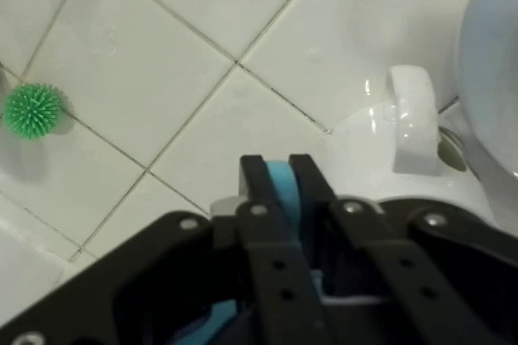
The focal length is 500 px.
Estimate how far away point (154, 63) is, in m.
0.328
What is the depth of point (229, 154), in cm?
34.7
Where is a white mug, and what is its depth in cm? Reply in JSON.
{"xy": [394, 160], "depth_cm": 22.7}
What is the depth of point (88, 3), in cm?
32.0
